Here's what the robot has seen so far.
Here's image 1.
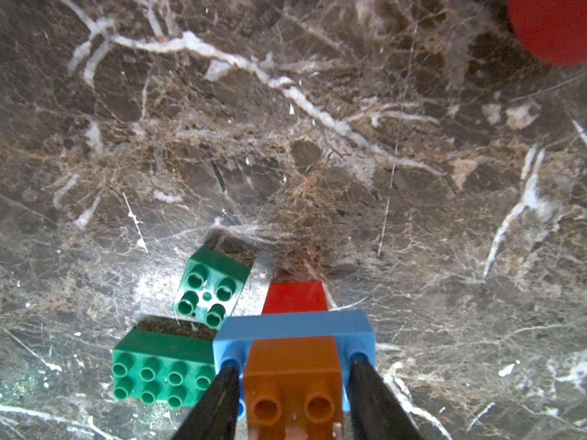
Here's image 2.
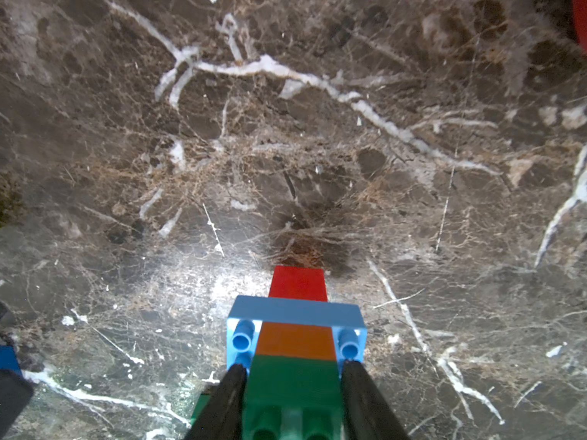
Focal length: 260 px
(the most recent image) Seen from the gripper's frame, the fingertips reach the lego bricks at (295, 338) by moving 0.1 centimeters left, 0.3 centimeters up and 1.4 centimeters forward.
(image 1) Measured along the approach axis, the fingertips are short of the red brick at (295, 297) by 5.0 centimeters.
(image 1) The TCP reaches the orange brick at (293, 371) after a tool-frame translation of 0.1 centimeters left, 1.1 centimeters up and 0.6 centimeters back.
